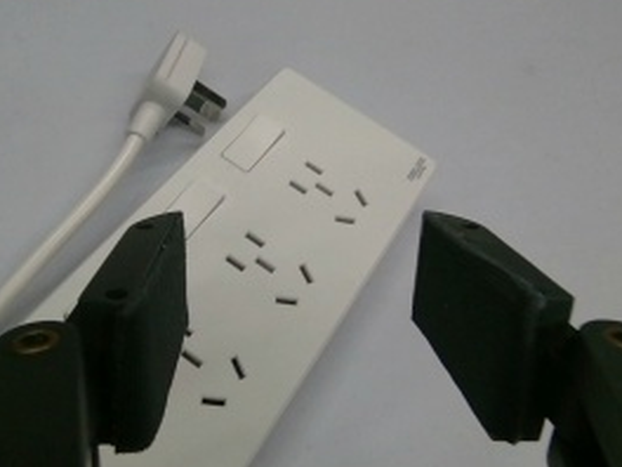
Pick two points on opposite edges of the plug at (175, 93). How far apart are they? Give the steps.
Actual span ≈ 3.5 cm
Edge pixels: (150, 80), (219, 115)
Apparent span = √((219 − 150)² + (115 − 80)²) = 77 px
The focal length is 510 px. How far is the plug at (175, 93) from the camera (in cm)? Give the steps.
Distance = focal length × actual span / apparent span = 510 × 3.5 / 77 = 23.2 cm
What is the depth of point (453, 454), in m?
0.195
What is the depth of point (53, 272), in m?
0.200
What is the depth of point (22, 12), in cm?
25.6
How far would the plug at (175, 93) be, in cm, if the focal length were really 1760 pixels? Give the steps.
Distance = focal length × actual span / apparent span = 1760 × 3.5 / 77 = 80.0 cm
